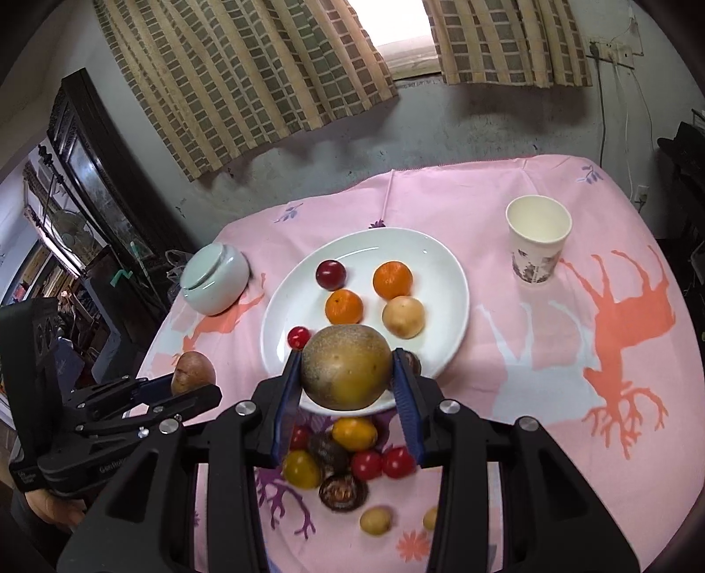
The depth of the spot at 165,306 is 56.3 inches.
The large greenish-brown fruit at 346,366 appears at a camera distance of 4.0 inches.
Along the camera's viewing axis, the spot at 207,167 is 37.0 inches out.
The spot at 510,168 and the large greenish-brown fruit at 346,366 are 18.1 inches apart.
